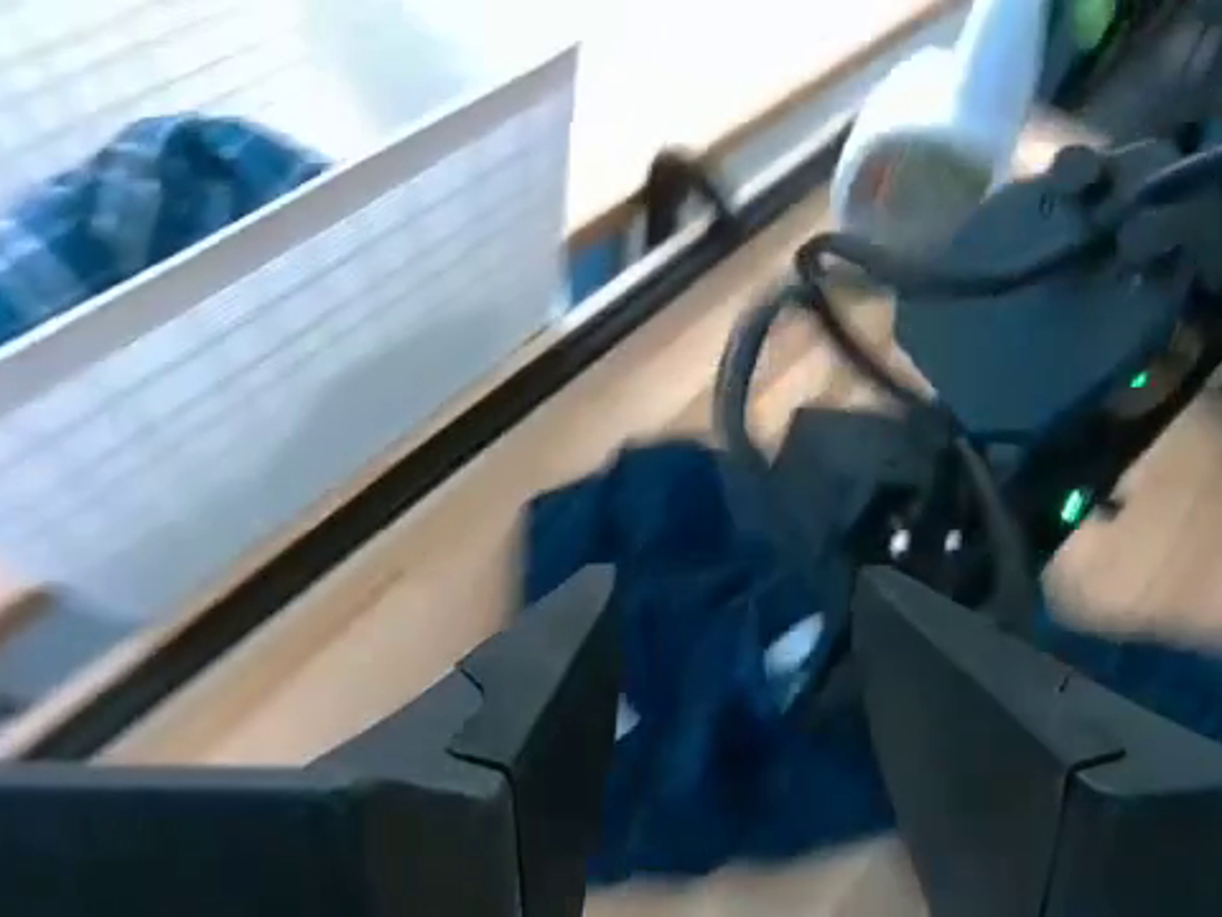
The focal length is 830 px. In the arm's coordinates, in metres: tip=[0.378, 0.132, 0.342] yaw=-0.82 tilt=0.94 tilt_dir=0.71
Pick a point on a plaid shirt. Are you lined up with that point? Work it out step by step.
Plaid shirt: at (189, 169)
Where the gripper would land if lowered vertically: (655, 901)
Gap right in the image ~ -0.251 m
Gap up in the image ~ 0.315 m
Image right, in the arm's axes = (cos(yaw), sin(yaw)) = (cos(-0.82), sin(-0.82)) = (0.682, -0.731)
Image up, in the arm's axes = (-sin(yaw), cos(yaw)) = (0.731, 0.682)
Move = gap right * image right + gap up * image up = -0.251 * (0.682, -0.731) + 0.315 * (0.731, 0.682) = (0.059, 0.398) m
Target = tip + move = (0.378, 0.132) + (0.059, 0.398) = (0.437, 0.530) m
Distance to move = sqrt(0.059**2 + 0.398**2) = 0.402 m
Lined up (within 0.02 m)? 0.402 >= 0.02, so no
